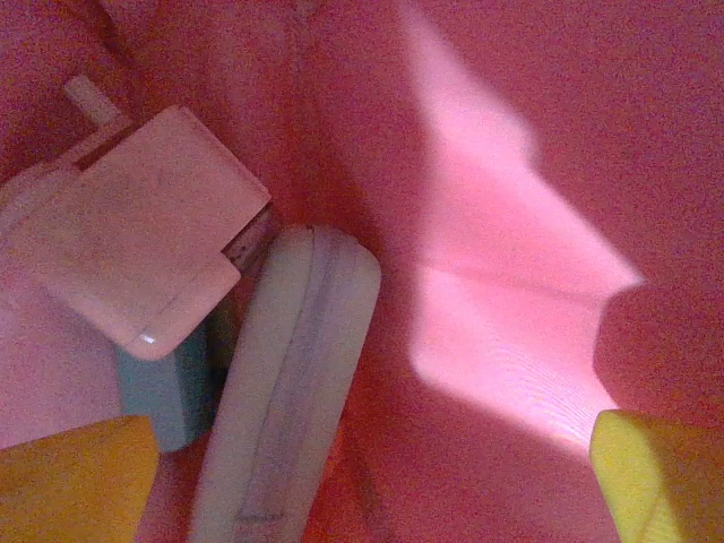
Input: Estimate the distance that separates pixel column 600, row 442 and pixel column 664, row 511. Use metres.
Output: 0.02 m
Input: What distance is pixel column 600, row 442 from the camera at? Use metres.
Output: 0.09 m
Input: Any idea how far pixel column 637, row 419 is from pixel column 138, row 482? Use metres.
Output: 0.10 m
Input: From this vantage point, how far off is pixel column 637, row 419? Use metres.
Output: 0.08 m
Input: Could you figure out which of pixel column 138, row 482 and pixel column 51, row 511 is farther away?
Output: pixel column 138, row 482
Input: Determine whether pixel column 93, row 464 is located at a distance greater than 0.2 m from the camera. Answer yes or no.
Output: no
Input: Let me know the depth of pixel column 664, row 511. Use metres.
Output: 0.07 m
